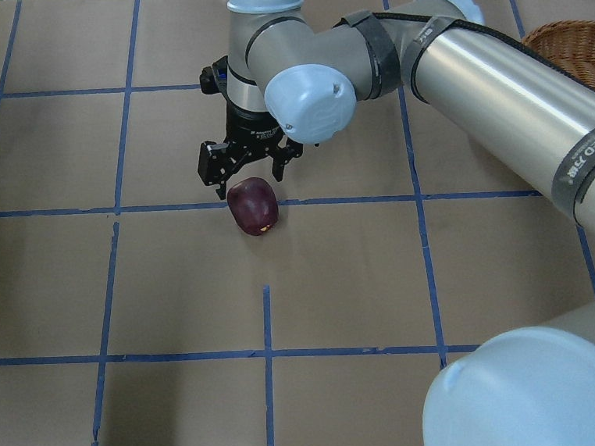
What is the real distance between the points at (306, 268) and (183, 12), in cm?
56.9
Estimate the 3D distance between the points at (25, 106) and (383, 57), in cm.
72.2
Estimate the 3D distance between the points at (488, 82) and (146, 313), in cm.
58.9
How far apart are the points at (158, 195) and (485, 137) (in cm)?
58.6
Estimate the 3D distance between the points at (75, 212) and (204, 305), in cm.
27.1
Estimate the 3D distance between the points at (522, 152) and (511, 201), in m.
0.524
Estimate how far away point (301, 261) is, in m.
0.838
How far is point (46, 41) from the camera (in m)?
1.048
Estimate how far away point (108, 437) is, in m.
0.747
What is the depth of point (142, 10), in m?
1.072
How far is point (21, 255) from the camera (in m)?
0.871
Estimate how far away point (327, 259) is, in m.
0.838
